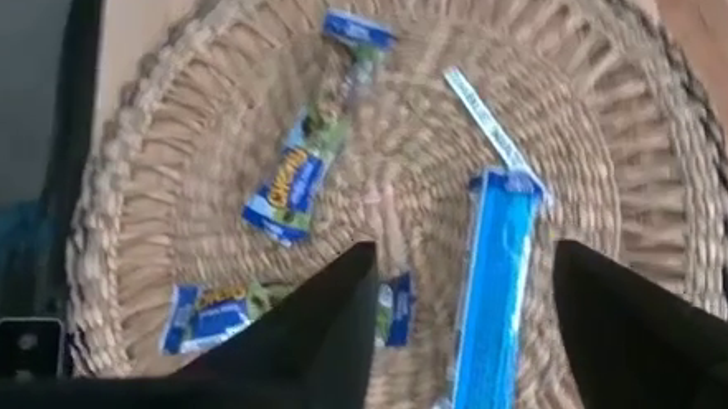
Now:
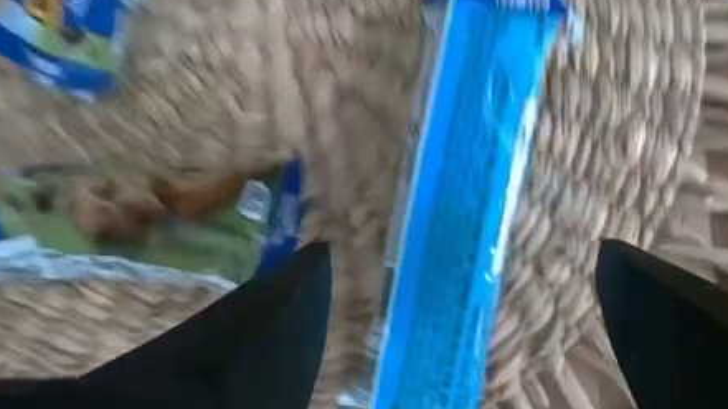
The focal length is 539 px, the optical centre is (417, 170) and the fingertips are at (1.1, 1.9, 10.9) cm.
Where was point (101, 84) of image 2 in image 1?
[298, 237]
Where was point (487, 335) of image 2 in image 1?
[514, 369]
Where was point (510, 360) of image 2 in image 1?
[528, 386]
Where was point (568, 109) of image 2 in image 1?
[548, 242]
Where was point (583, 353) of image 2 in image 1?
[569, 380]
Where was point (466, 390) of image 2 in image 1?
[504, 398]
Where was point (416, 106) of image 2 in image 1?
[467, 244]
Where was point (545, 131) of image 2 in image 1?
[537, 253]
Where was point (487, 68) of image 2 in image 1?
[504, 223]
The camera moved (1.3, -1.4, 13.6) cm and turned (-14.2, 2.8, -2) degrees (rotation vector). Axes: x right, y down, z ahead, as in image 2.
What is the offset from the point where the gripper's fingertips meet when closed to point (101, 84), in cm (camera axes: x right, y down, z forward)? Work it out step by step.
Same point in image 1: (298, 237)
Lens distortion: small
Without the rotation = (298, 237) rotated by (14.2, -2.8, 2) degrees = (270, 98)
Disparity in x = 270 − 101 = 169 px
Pixels from centre = 270 − 417 = -147 px
Depth = (focal length × move right − pixels from centre × move ahead) / disparity = (539 × 1.3 − (-147) × 13.6) / 169 = (700.7 − (-1999.2)) / 169 = 2699.9 / 169 = 16.0 cm
Right of the camera = (x − centre x) × depth / focal length = (101 − 417) × 16.0 / 539 = -9.4 cm
Down from the camera = (y − centre y) × depth / focal length = (84 − 170) × 16.0 / 539 = -2.6 cm
Offset = (right, down, depth) − fingertips = (-9.4, -2.6, 16.0) − (1.1, 1.9, 10.9) = (-10.5, -4.5, 5.1) cm
Is that point where the fingertips would close? no
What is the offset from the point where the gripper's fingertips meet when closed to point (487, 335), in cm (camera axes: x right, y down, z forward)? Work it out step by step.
Same point in image 1: (514, 369)
Lens distortion: small
Without the rotation = (514, 369) rotated by (14.2, -2.8, 2) degrees = (478, 229)
Disparity in y = 229 − 335 = -106 px
Pixels from centre = 229 − 170 = 59 px
Depth = (focal length × move down − pixels from centre × move ahead) / disparity = (539 × (-1.4) − 59 × 13.6) / (-106) = (-754.6 − 802.4) / (-106) = -1557 / (-106) = 14.7 cm
Right of the camera = (x − centre x) × depth / focal length = (487 − 417) × 14.7 / 539 = 1.9 cm
Down from the camera = (y − centre y) × depth / focal length = (335 − 170) × 14.7 / 539 = 4.5 cm
Offset = (right, down, depth) − fingertips = (1.9, 4.5, 14.7) − (1.1, 1.9, 10.9) = (0.8, 2.6, 3.8) cm
Is that point where the fingertips would close? no
